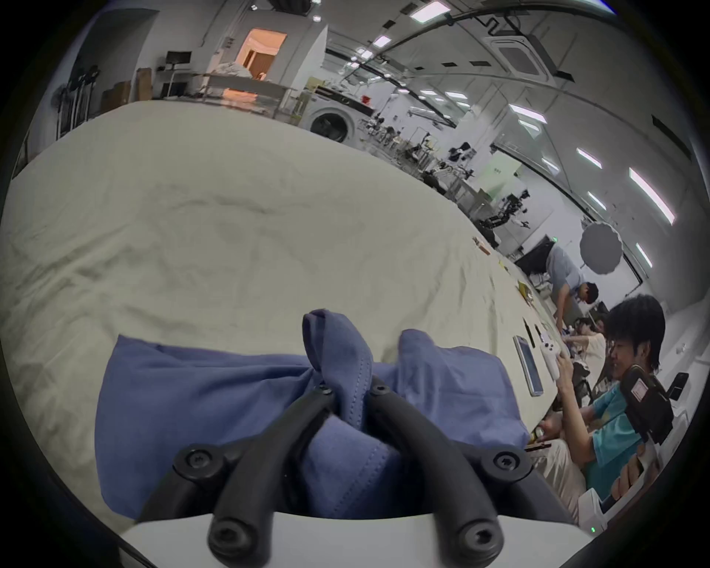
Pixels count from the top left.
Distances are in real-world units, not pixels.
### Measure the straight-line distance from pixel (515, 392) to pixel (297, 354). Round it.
Straight line: 38 cm.

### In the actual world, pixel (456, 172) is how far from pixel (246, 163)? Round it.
About 535 cm.

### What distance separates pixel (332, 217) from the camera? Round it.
33 cm from the camera.

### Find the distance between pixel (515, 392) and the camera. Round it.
That's 27 cm.

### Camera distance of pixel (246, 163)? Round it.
Depth: 32 cm.

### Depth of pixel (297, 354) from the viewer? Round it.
17 cm, roughly.

